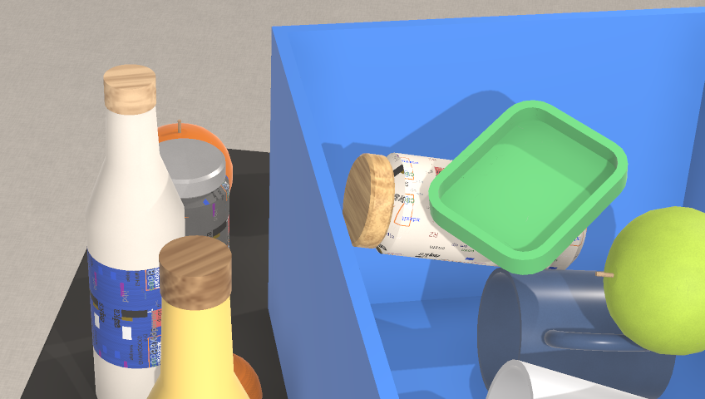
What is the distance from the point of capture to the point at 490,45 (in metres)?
1.062

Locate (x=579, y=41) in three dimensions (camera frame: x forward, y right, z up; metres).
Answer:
(1.072, 0.147, 0.103)

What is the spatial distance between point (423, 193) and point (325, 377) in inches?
5.56

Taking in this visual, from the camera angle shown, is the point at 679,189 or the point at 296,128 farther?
the point at 679,189

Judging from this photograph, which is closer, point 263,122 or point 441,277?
point 441,277

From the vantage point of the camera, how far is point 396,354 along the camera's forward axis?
3.653 feet

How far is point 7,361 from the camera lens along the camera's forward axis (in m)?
2.552

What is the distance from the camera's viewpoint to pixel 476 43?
1060 mm

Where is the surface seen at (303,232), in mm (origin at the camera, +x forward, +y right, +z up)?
(954, -29, -19)

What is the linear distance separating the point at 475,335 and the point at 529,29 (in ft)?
0.713

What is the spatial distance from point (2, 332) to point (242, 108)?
806mm

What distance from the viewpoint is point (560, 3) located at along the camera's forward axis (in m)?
3.678

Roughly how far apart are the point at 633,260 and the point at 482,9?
2769mm

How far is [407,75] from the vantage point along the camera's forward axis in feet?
3.490

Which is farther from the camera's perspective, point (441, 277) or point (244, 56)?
point (244, 56)

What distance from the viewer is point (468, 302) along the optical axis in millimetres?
1165

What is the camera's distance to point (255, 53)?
3.426 metres

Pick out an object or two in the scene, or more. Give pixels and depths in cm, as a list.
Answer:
- mug [563, 332]: 95.7 cm
